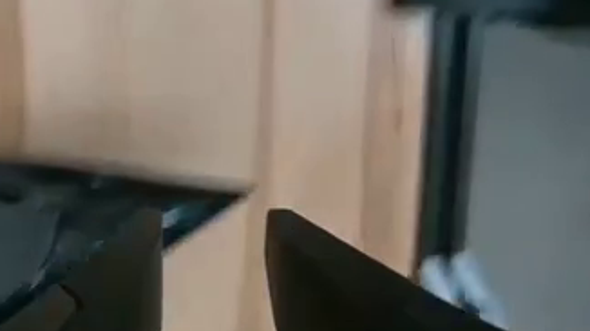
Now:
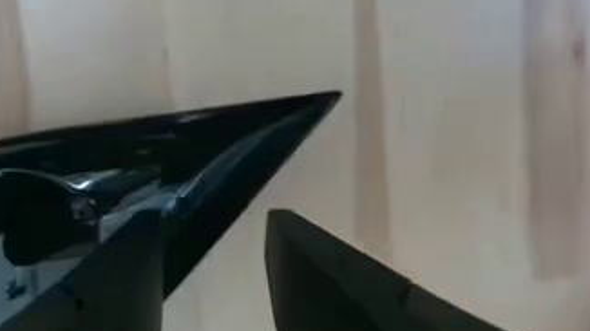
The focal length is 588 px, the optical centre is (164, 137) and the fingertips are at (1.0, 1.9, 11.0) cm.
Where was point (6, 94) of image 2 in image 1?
[8, 108]
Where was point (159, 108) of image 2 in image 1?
[119, 163]
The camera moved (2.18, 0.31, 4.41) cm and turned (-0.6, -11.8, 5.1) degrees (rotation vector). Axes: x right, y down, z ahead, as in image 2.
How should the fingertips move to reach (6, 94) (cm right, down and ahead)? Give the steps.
Match in image 1: (8, 108)
Lens distortion: small
Without the rotation = (8, 108) rotated by (0.6, 11.8, -5.1) degrees = (130, 111)
Disparity in x = 130 - 6 = 124 px
Pixels from centre = 130 - 164 = -34 px
Depth = (focal length * move right - pixels from centre * move ahead) / disparity = (588 * 2.18 - (-34) * 4.41) / 124 = (1281.84 - (-149.94)) / 124 = 1431.78 / 124 = 11.5 cm
Right of the camera = (x - centre x) * depth / focal length = (6 - 164) * 11.5 / 588 = -3.1 cm
Down from the camera = (y - centre y) * depth / focal length = (94 - 137) * 11.5 / 588 = -0.8 cm
From the fingertips = (right, down, depth) - fingertips = (-3.1, -0.8, 11.5) - (1.0, 1.9, 11.0) = (-4.1, -2.7, 0.5) cm
Between the fingers? no
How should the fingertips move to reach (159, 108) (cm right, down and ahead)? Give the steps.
Match in image 1: (119, 163)
Lens distortion: small
Without the rotation = (119, 163) rotated by (0.6, 11.8, -5.1) degrees = (243, 155)
Disparity in x = 243 - 159 = 84 px
Pixels from centre = 243 - 164 = 79 px
Depth = (focal length * move right - pixels from centre * move ahead) / disparity = (588 * 2.18 - 79 * 4.41) / 84 = (1281.84 - 348.39) / 84 = 933.45 / 84 = 11.1 cm
Right of the camera = (x - centre x) * depth / focal length = (159 - 164) * 11.1 / 588 = -0.1 cm
Down from the camera = (y - centre y) * depth / focal length = (108 - 137) * 11.1 / 588 = -0.5 cm
From the fingertips = (right, down, depth) - fingertips = (-0.1, -0.5, 11.1) - (1.0, 1.9, 11.0) = (-1.1, -2.4, 0.1) cm
Between the fingers? no
